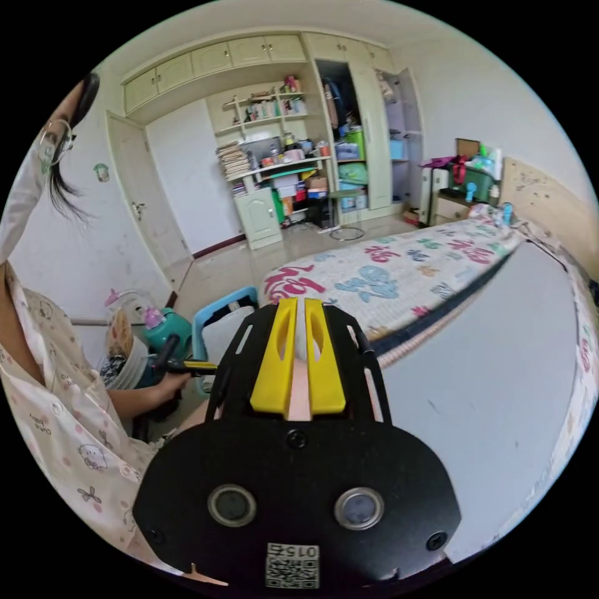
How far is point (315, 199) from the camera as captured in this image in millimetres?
2552

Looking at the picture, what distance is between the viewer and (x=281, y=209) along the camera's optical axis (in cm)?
261.7

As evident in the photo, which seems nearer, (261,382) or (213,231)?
(261,382)

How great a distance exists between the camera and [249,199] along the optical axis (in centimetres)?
220.7

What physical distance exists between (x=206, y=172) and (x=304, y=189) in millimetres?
1700

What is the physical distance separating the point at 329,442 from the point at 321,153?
312.0 cm

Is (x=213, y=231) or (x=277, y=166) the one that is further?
(x=213, y=231)

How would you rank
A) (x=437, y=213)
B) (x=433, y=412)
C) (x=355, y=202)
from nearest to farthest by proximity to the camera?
(x=433, y=412) → (x=437, y=213) → (x=355, y=202)

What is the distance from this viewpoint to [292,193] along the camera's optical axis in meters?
2.601

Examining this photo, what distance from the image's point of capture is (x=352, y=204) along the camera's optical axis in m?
2.751

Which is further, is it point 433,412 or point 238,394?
point 433,412

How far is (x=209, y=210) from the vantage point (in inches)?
101.93

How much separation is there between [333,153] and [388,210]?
60.39 inches

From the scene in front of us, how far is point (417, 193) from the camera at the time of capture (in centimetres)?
239.8

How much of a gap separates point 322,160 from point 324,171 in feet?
0.587

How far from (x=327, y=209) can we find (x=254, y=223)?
118.1 cm

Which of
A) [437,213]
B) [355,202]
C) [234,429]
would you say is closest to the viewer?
[234,429]

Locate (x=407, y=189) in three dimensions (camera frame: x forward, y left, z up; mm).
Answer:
(2727, -2160, 2348)

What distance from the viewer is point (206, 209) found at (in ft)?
8.399

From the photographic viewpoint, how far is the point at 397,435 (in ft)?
0.141

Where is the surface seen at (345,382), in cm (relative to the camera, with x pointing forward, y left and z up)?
(6.8, -1.9, -3.2)

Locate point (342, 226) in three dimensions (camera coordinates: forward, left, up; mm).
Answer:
(2786, -723, 1353)

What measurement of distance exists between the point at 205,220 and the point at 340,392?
348.3cm
